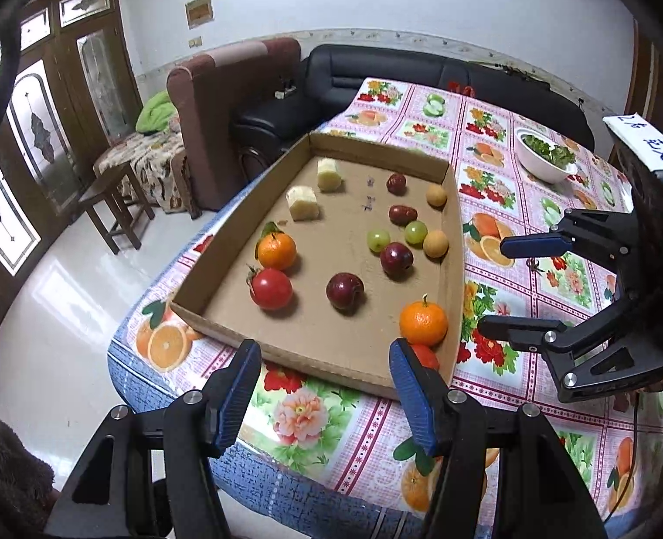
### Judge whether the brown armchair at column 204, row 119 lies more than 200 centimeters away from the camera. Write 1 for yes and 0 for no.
0

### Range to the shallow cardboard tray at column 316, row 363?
15.4 centimeters.

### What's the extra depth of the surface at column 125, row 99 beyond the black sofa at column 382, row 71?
64.3 centimeters.

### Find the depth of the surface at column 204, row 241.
27.0 centimeters.

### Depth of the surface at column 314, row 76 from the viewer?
132.6 centimeters.

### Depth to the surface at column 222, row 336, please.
17.2 centimeters.

